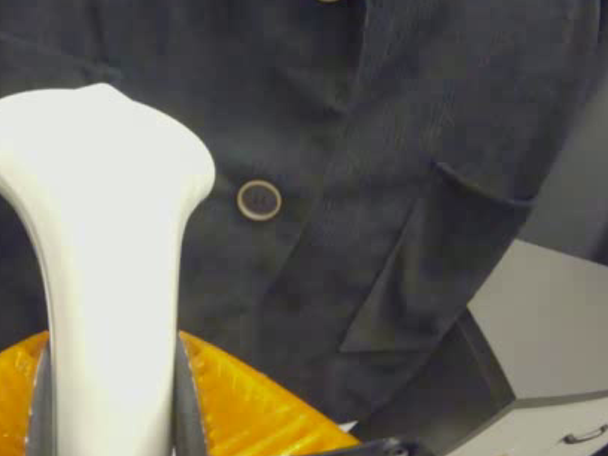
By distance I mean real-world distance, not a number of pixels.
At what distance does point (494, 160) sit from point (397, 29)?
0.11 m

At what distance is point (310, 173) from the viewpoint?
0.24m

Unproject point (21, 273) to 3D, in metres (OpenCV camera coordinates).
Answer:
(-0.151, 0.033, 0.235)

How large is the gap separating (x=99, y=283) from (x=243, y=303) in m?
0.15

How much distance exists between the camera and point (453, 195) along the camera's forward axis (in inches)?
10.92

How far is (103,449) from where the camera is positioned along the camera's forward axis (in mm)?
105

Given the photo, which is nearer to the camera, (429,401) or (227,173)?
(227,173)

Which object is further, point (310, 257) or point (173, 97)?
point (310, 257)

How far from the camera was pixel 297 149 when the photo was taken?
9.11 inches

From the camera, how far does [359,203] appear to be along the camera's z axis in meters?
0.26

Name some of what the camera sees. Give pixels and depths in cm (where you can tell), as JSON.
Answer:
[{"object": "grey box", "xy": [571, 377]}, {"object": "flapped pocket", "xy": [422, 258], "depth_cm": 29.3}, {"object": "white steamer", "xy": [99, 258], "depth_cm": 12.2}]

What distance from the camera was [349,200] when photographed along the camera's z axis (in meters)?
0.26

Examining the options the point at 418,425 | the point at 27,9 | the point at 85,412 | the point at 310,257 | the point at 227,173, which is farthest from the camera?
the point at 418,425

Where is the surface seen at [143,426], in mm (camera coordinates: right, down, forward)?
(-35, 60, 111)

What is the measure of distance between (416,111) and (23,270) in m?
0.23

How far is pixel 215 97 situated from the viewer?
0.689 ft

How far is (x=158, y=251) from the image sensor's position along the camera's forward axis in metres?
0.13

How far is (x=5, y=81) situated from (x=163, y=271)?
14.2 centimetres
